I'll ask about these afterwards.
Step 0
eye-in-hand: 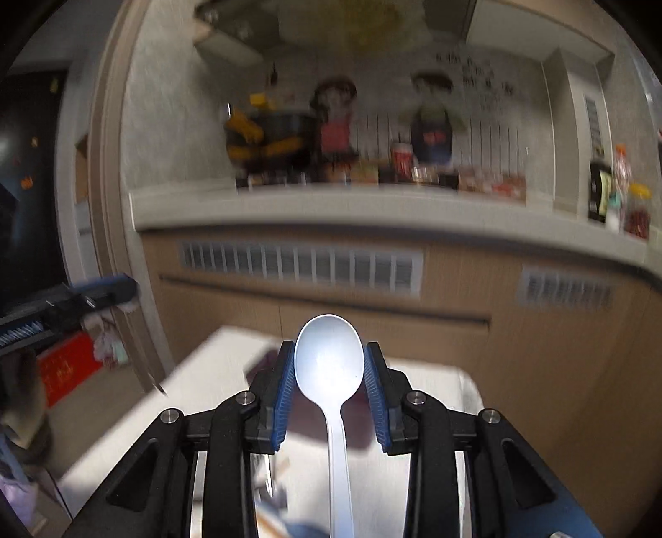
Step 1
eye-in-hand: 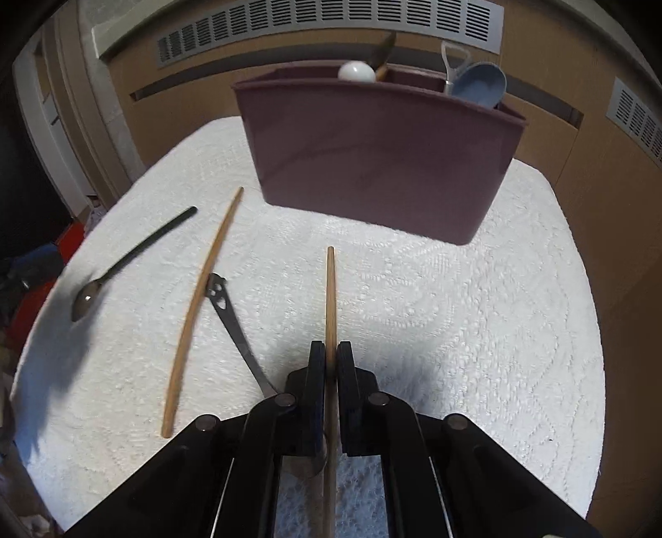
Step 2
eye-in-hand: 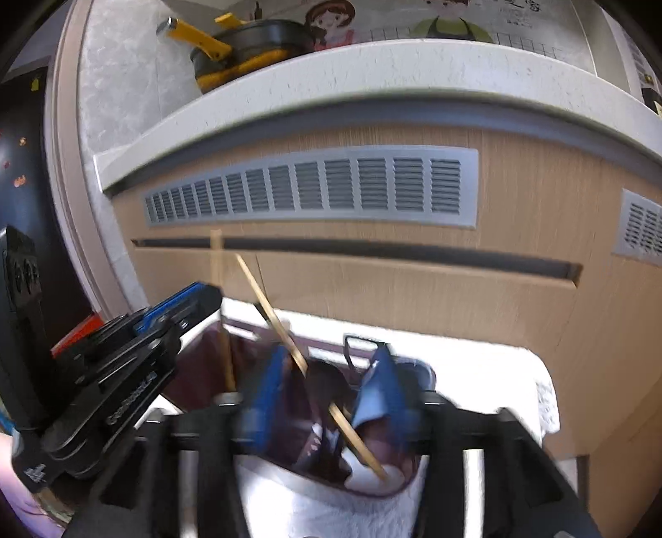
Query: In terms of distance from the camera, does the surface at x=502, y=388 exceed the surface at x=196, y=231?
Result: no
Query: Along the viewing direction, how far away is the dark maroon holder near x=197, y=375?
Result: 18.4 cm
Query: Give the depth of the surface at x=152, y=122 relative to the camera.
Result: 54.7 cm
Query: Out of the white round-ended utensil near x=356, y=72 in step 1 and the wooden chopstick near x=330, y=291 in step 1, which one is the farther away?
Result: the wooden chopstick
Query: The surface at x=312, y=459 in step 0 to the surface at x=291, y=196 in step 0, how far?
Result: 41.9 cm
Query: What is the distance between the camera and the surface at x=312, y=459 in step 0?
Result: 28.1 cm
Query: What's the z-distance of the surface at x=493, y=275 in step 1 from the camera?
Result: 15.6 cm
